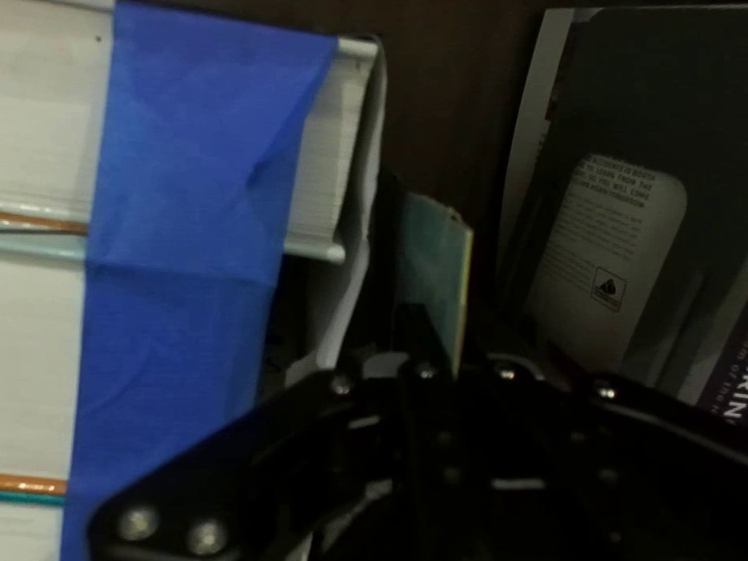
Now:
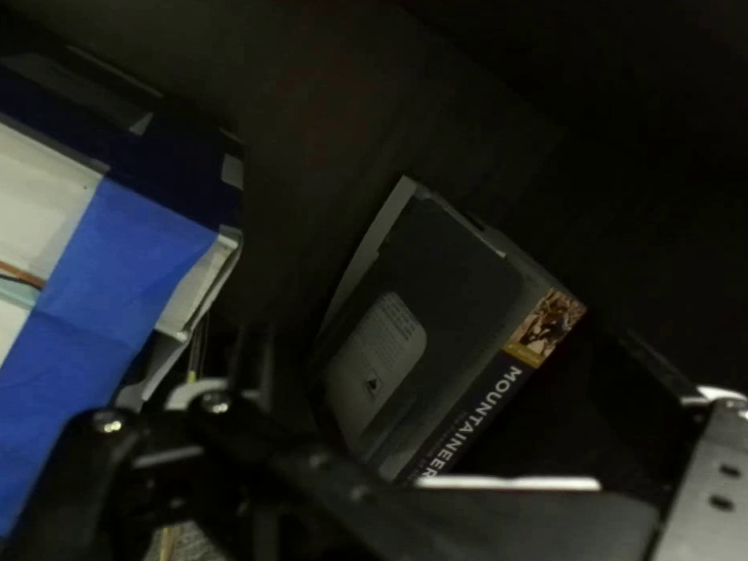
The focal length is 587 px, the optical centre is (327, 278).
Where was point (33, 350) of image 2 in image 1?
[114, 336]
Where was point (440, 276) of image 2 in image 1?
[667, 95]
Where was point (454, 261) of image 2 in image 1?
[683, 63]
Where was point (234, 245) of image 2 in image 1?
[371, 51]
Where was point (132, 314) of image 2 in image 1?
[243, 224]
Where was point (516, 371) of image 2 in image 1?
out of view
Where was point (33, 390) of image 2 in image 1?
[138, 401]
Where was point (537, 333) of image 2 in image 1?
out of view
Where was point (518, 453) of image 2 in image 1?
out of view
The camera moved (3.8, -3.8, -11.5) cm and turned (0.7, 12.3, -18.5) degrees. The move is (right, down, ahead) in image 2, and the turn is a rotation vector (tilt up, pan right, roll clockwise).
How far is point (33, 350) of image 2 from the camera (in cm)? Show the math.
In image 1: (114, 336)
Lens distortion: small
Without the rotation = (114, 336) rotated by (-0.7, -12.3, 18.5) degrees = (-51, 250)
Parallax in y = 250 - 350 = -100 px
Pixels from centre = 250 - 278 = -28 px
Depth = (focal length · move down - pixels from centre · move ahead) / parallax = (587 · (-3.8) - (-28) · (-11.5)) / (-100) = (-2230.6 - 322) / (-100) = -2552.6 / (-100) = 25.5 cm
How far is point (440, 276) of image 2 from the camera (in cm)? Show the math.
In image 1: (667, 95)
Lens distortion: small
Without the rotation = (667, 95) rotated by (-0.7, -12.3, 18.5) degrees = (550, 207)
Parallax in x = 550 - 440 = 110 px
Pixels from centre = 550 - 327 = 223 px
Depth = (focal length · move right - pixels from centre · move ahead) / parallax = (587 · 3.8 - 223 · (-11.5)) / 110 = (2230.6 - (-2564.5)) / 110 = 4795.1 / 110 = 43.6 cm
